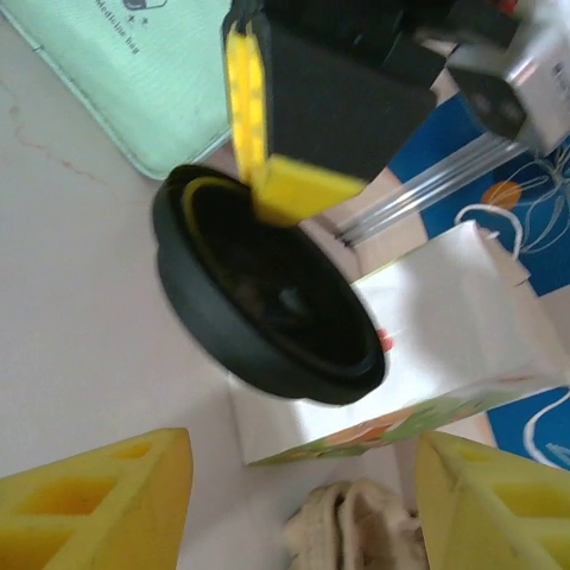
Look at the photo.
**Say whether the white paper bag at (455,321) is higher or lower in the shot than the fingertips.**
higher

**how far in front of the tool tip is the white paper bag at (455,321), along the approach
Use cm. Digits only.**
21.4

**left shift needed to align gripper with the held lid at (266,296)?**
yes

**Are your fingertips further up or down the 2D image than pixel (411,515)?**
up

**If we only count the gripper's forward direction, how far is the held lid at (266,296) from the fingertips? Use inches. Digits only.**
3.2

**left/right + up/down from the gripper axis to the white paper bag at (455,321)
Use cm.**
10.6 right, 9.8 down

